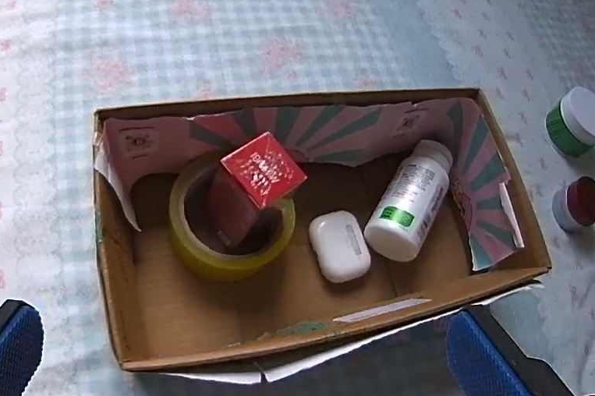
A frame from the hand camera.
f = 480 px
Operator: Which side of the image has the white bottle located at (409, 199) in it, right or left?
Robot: right
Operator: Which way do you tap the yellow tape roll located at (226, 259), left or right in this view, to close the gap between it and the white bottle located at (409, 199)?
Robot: right
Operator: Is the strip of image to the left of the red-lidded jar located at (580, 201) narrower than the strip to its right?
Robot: no
